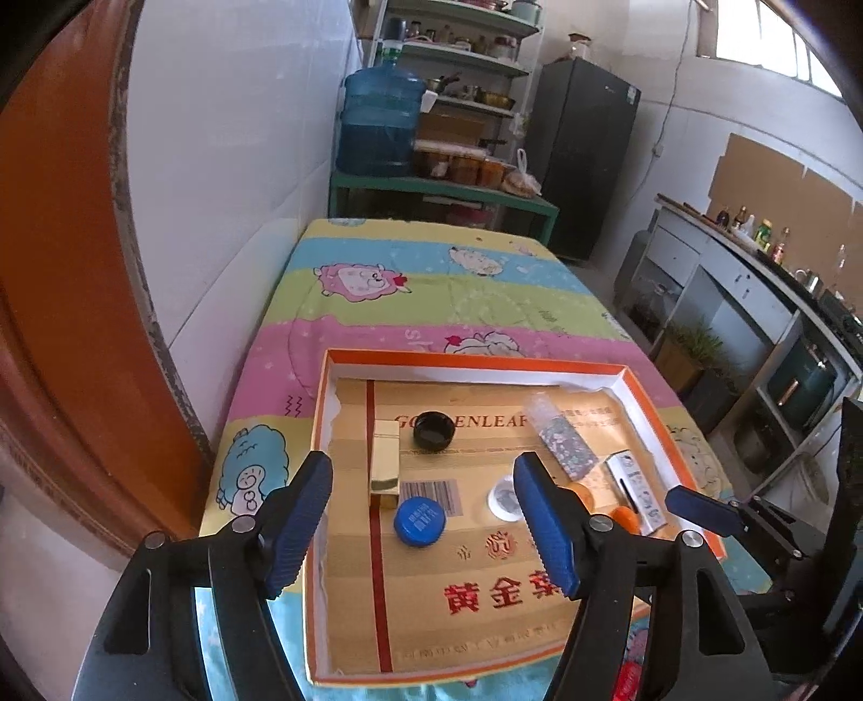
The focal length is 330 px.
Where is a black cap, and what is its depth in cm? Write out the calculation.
Position in the image: (433, 430)
Edge pixels: (412, 432), (454, 432)
Span in pixels = 454 - 412 = 42 px
Actual span ≈ 3.0 cm
Depth = focal length · actual span / span in pixels = 330 · 3.0 / 42 = 23.6 cm
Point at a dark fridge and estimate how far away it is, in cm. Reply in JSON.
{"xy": [586, 157], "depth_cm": 165.5}
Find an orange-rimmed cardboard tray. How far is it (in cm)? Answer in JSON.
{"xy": [475, 359], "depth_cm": 28.0}
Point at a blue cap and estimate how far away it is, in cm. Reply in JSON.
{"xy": [419, 522], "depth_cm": 17.6}
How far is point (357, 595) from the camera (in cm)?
15.2
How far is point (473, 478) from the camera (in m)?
0.22
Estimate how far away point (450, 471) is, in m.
0.22
